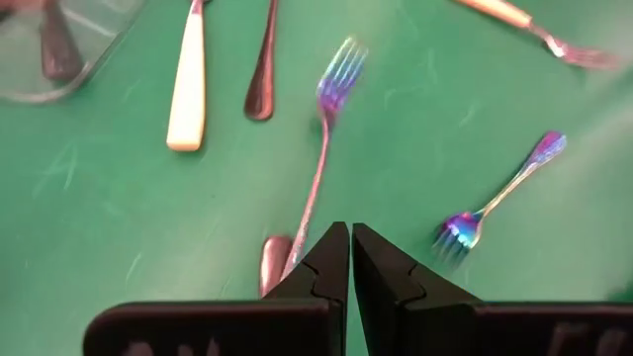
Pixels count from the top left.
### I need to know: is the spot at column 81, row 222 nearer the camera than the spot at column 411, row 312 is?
no

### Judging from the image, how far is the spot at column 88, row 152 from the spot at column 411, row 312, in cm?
19.6 cm

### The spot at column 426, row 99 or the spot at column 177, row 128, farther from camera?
the spot at column 426, row 99

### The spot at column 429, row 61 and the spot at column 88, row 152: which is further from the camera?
the spot at column 429, row 61

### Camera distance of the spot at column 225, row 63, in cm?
22.6 cm

